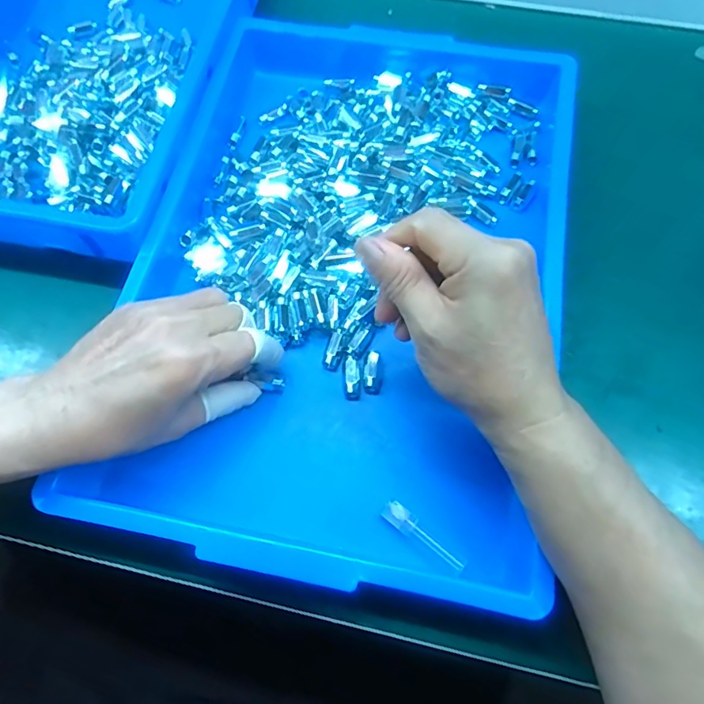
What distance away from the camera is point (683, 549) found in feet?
0.805

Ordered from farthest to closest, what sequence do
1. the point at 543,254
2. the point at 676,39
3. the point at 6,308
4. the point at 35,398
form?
the point at 676,39 > the point at 6,308 > the point at 543,254 > the point at 35,398

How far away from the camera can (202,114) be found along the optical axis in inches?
16.01

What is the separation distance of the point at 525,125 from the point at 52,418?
1.372ft

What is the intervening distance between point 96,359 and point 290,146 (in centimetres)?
24.4

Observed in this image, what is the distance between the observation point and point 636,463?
0.342m

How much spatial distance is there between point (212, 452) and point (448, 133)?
1.023 feet

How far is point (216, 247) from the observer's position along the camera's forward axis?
0.397 m

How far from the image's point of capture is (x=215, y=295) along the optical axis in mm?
321

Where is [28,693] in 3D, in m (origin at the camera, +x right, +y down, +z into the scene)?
(-0.301, 0.317, 0.473)

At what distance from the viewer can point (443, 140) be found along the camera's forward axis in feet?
1.394

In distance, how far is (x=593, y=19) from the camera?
0.504 meters

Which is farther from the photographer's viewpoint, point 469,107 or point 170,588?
point 170,588

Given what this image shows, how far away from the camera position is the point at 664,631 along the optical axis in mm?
237

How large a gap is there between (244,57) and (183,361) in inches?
12.73

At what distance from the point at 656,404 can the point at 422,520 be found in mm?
186

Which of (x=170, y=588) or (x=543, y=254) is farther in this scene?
(x=170, y=588)

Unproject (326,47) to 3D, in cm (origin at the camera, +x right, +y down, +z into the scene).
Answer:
(-2.3, -26.7, 45.7)

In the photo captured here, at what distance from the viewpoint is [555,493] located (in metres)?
0.249

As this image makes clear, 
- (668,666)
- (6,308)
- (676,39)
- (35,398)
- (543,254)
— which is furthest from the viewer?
(676,39)

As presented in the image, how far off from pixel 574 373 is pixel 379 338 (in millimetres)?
138

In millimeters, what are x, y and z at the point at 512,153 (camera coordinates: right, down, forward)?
(133, -164, 434)
